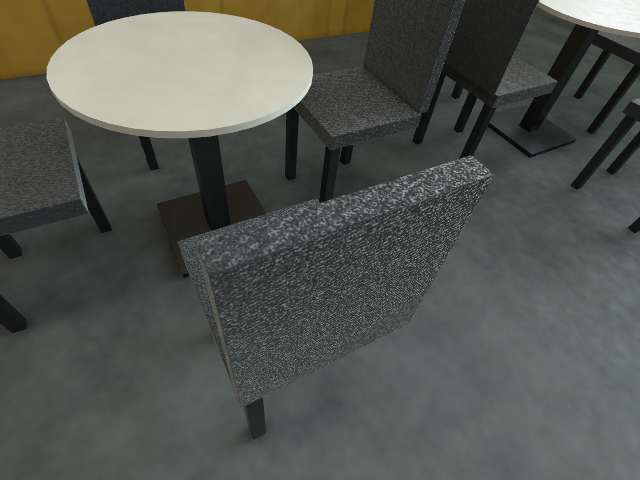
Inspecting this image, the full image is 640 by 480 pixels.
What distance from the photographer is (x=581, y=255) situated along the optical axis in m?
1.80

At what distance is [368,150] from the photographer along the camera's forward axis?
7.189ft

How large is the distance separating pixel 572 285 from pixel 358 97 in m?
1.27

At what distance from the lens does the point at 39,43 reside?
7.521 feet

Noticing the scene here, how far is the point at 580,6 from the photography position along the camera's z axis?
6.012 ft

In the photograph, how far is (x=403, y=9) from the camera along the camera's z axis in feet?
4.59

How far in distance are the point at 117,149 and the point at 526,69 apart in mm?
2162

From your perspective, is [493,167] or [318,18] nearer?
[493,167]

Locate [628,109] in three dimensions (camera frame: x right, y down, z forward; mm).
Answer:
(1468, -621, 1772)

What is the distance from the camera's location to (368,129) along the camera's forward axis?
1.42 meters

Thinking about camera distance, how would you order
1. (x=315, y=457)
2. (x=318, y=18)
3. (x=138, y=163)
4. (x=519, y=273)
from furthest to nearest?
1. (x=318, y=18)
2. (x=138, y=163)
3. (x=519, y=273)
4. (x=315, y=457)

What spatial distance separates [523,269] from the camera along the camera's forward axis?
170.9 centimetres

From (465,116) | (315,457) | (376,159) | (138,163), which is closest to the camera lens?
(315,457)

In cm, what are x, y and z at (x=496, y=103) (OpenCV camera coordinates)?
(80.6, -62.3, 170.1)

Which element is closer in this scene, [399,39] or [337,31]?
[399,39]

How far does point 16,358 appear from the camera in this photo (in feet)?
4.13

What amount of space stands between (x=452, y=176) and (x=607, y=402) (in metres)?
1.36

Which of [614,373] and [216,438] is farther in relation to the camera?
[614,373]

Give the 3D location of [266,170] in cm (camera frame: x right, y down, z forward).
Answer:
(-28.7, -37.2, 199.5)

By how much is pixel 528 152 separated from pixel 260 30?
5.846 ft

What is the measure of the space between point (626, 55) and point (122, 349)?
305.6cm

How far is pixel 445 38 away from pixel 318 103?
508mm

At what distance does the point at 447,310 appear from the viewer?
153.2 centimetres
